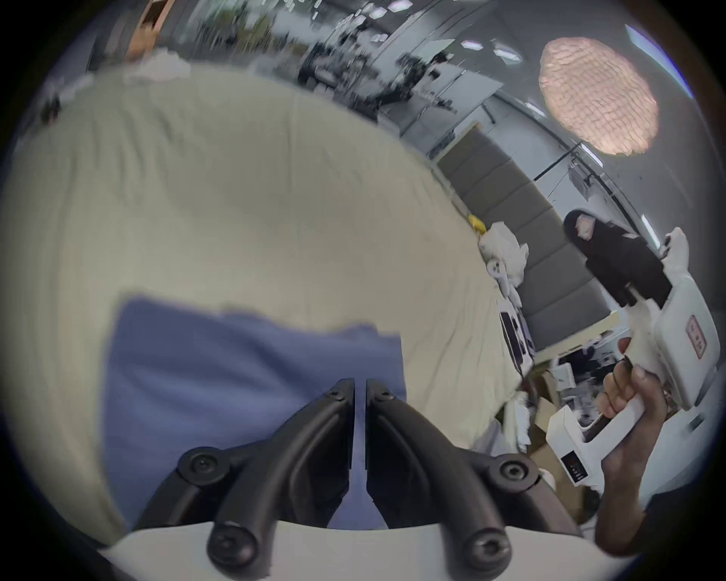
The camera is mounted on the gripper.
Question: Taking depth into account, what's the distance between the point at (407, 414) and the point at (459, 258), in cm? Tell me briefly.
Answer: The estimated distance from the point at (459, 258) to the point at (407, 414) is 52.0 centimeters.

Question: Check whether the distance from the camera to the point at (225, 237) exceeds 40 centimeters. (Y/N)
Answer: N

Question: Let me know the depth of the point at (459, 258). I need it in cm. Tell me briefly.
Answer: The distance between the lens and the point at (459, 258) is 51.8 centimeters.

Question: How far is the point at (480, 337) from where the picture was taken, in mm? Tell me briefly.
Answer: Along the camera's viewing axis, the point at (480, 337) is 383 millimeters out.

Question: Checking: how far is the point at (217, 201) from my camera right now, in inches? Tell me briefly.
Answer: Along the camera's viewing axis, the point at (217, 201) is 7.4 inches out.

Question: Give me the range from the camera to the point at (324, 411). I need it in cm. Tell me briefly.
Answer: The estimated depth of the point at (324, 411) from the camera is 7.5 centimeters.

